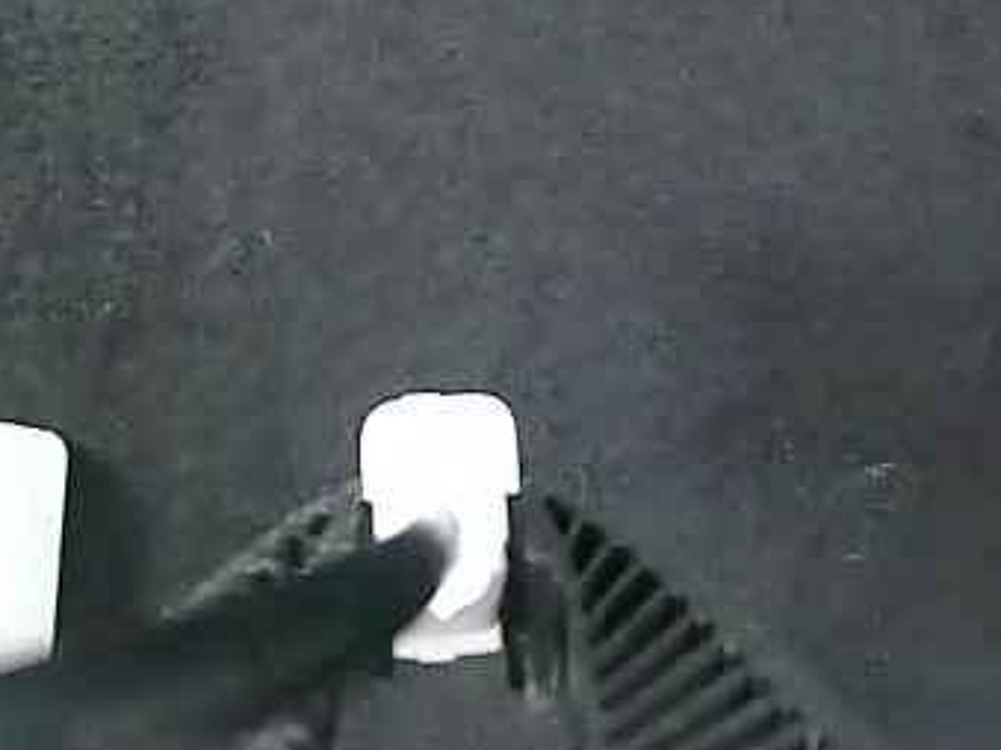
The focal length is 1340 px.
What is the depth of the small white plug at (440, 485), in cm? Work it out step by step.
Actual span ≈ 2.5 cm
Endpoints: (433, 390), (454, 658)
Apparent span = sqrt((454 - 433)^2 + (658 - 390)^2) = 269 px
Distance = focal length * actual span / apparent span = 1340 * 2.5 / 269 = 12.5 cm
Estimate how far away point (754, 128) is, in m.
0.191
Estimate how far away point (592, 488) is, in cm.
18.6
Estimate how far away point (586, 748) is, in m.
0.097
